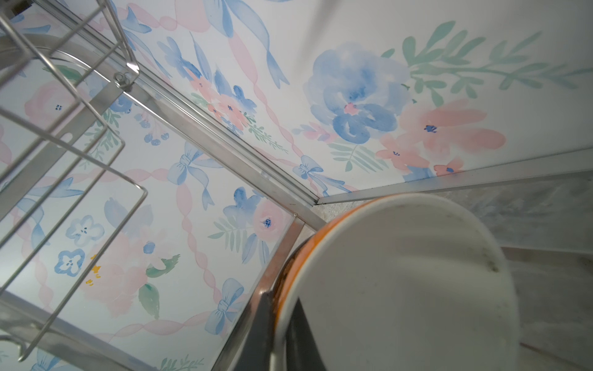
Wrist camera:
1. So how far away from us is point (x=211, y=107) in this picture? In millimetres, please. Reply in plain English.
That's 574 mm.
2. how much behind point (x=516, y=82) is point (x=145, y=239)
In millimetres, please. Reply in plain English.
I'd say 388 mm.
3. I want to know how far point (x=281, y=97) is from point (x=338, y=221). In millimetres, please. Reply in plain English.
Best guess: 328 mm.
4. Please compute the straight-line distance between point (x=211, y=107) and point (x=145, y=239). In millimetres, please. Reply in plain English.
They're about 379 mm apart.
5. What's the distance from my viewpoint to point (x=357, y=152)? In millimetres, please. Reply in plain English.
Looks like 364 mm.
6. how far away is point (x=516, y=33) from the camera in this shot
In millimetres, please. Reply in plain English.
Roughly 149 mm.
